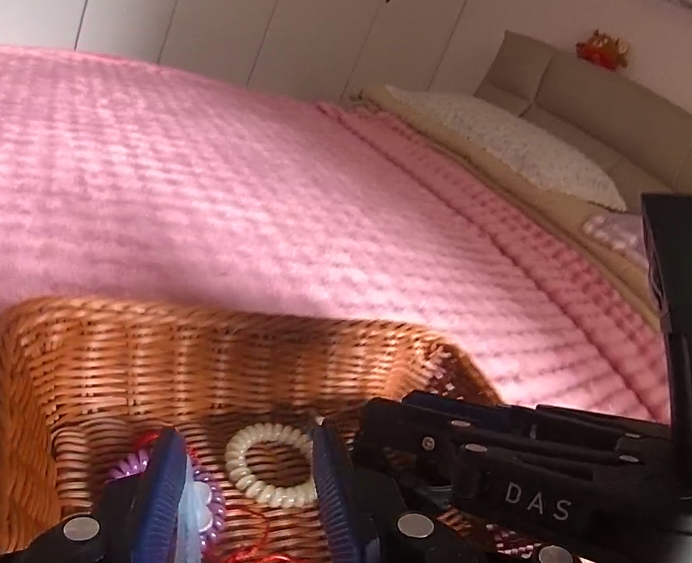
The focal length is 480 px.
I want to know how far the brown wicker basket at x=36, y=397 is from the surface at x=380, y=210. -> approx. 600 millimeters
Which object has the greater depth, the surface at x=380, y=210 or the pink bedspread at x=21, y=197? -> the surface at x=380, y=210
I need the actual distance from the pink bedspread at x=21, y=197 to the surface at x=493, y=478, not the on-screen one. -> approx. 416 millimeters
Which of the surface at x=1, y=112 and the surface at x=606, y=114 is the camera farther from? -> the surface at x=606, y=114
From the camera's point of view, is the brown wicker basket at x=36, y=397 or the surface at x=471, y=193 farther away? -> the surface at x=471, y=193
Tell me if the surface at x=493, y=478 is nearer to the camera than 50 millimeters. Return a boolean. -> false
